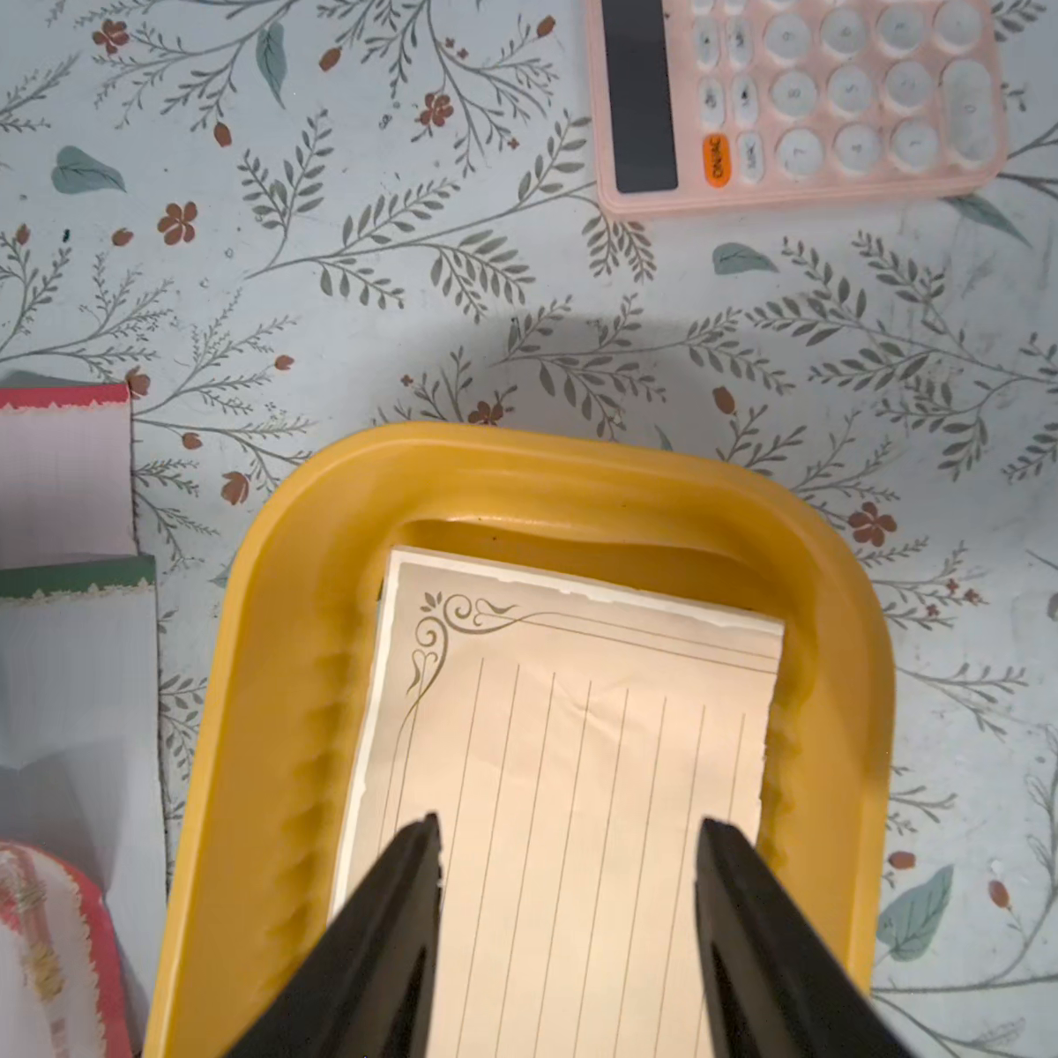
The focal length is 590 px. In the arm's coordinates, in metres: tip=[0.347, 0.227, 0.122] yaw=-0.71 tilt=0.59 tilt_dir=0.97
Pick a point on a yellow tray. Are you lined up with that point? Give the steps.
Yellow tray: pixel (286, 655)
Spot straight below the gripper: (601, 728)
Error right in the image ≈ -0.086 m
Error up in the image ≈ 0.024 m
Image right, in the arm's axes = (cos(yaw), sin(yaw)) = (cos(-0.71), sin(-0.71)) = (0.758, -0.652)
Image up, in the arm's axes = (-sin(yaw), cos(yaw)) = (0.652, 0.758)
Move = error right × image right + error up × image up = -0.086 × (0.758, -0.652) + 0.024 × (0.652, 0.758) = (-0.050, 0.074) m
Goal = tip + move = (0.347, 0.227) + (-0.050, 0.074) = (0.297, 0.301) m
Distance to move = √((-0.050)² + 0.074²) = 0.089 m
Lined up (within 0.02 m)? 0.089 ≥ 0.02, so no
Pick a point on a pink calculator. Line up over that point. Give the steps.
Pink calculator: pixel (756, 100)
Spot straight below the gripper: (601, 728)
Error right in the image ≈ 0.052 m
Error up in the image ≈ 0.199 m
Image right, in the arm's axes = (cos(yaw), sin(yaw)) = (cos(-0.71), sin(-0.71)) = (0.758, -0.652)
Image up, in the arm's axes = (-sin(yaw), cos(yaw)) = (0.652, 0.758)
Move = error right × image right + error up × image up = 0.052 × (0.758, -0.652) + 0.199 × (0.652, 0.758) = (0.169, 0.117) m
Goal = tip + move = (0.347, 0.227) + (0.169, 0.117) = (0.516, 0.344) m
Distance to move = √(0.169² + 0.117²) = 0.206 m
Lined up to begin with (within 0.02 m)? 0.206 ≥ 0.02, so no
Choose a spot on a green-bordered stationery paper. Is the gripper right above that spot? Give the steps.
Green-bordered stationery paper: pixel (4, 689)
Spot straight below the gripper: (601, 728)
Error right in the image ≈ -0.219 m
Error up in the image ≈ 0.006 m
Image right, in the arm's axes = (cos(yaw), sin(yaw)) = (cos(-0.71), sin(-0.71)) = (0.758, -0.652)
Image up, in the arm's axes = (-sin(yaw), cos(yaw)) = (0.652, 0.758)
Move = error right × image right + error up × image up = -0.219 × (0.758, -0.652) + 0.006 × (0.652, 0.758) = (-0.162, 0.147) m
Goal = tip + move = (0.347, 0.227) + (-0.162, 0.147) = (0.185, 0.374) m
Distance to move = √((-0.162)² + 0.147²) = 0.219 m
Lined up (within 0.02 m)? 0.219 ≥ 0.02, so no
